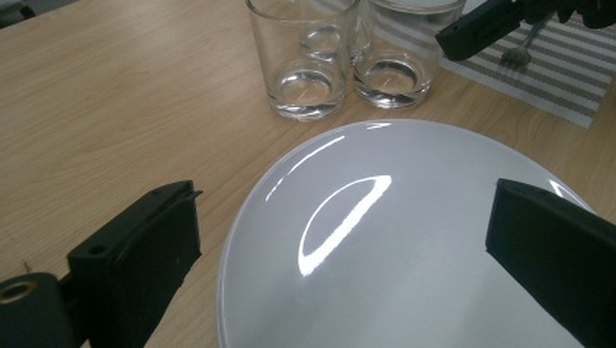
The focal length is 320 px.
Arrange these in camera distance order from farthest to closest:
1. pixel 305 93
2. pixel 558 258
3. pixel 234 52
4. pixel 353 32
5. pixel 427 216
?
1. pixel 234 52
2. pixel 305 93
3. pixel 353 32
4. pixel 427 216
5. pixel 558 258

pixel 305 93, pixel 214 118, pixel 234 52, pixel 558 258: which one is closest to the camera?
pixel 558 258

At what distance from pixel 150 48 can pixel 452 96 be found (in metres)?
0.291

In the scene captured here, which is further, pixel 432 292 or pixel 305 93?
pixel 305 93

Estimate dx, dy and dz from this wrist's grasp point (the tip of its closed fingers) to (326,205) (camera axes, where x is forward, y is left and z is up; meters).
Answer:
(0.079, -0.001, -0.012)

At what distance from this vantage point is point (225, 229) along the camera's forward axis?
0.195 meters

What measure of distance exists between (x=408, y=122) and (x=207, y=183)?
0.144 m

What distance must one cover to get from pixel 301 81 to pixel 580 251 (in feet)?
0.607

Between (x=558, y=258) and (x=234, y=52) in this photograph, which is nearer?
(x=558, y=258)

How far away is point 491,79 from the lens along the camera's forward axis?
278mm

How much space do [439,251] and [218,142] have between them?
6.63 inches

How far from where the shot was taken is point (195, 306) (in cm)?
16.9

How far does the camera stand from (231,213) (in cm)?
20.2

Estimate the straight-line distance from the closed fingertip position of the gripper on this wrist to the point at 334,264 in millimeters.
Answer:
73

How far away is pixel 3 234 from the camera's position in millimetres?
195

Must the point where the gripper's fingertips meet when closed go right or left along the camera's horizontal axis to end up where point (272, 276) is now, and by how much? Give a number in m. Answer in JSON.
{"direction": "left", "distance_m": 0.029}

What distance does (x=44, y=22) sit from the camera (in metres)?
0.345

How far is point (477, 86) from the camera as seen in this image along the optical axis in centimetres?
27.4

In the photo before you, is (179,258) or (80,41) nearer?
(179,258)

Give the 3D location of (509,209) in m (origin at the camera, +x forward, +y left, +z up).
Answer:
(0.086, -0.055, -0.010)

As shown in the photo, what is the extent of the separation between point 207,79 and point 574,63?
340 mm

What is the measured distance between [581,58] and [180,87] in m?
0.372

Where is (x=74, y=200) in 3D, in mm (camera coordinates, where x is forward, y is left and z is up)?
(209, 156, -18)

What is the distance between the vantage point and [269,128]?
9.70 inches

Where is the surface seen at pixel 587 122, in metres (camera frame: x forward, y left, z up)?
(0.246, -0.219, 0.041)

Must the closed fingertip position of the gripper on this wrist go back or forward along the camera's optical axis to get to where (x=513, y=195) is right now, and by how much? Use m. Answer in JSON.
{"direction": "back", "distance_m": 0.029}

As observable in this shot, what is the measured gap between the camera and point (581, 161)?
0.733 feet
